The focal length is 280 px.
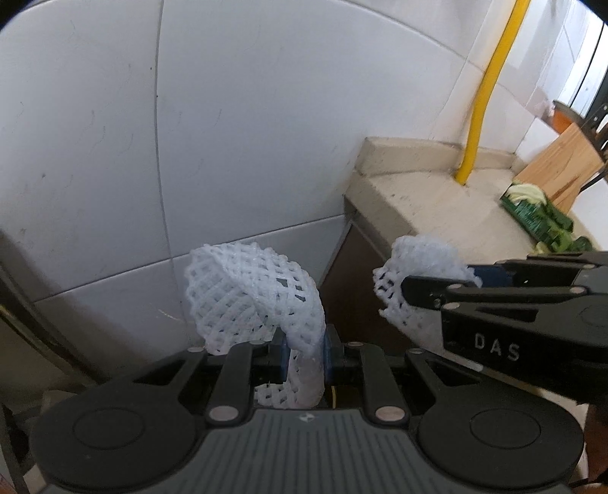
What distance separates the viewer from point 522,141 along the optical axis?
1.635 feet

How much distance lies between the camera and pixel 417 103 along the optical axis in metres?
0.257

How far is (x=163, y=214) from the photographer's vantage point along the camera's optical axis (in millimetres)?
213

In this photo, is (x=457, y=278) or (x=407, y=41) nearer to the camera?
(x=457, y=278)

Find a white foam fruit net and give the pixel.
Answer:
(251,296)

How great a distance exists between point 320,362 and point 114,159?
182 mm

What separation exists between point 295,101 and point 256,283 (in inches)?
5.78

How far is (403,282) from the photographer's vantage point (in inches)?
6.36

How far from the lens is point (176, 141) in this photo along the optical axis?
6.71 inches

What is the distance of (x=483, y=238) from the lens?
0.277 m

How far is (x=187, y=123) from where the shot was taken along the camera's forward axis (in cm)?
16.4

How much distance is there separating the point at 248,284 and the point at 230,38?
5.96 inches

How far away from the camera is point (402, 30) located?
0.172m

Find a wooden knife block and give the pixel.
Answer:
[562,171]

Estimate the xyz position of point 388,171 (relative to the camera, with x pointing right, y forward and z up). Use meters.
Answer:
(0.094, 0.301, 0.106)

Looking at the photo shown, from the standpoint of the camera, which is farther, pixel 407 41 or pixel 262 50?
pixel 407 41

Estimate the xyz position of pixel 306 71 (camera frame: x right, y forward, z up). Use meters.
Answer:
(0.001, 0.176, 0.144)

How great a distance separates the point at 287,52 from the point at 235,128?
6.8 centimetres

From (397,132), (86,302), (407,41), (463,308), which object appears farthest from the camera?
(397,132)
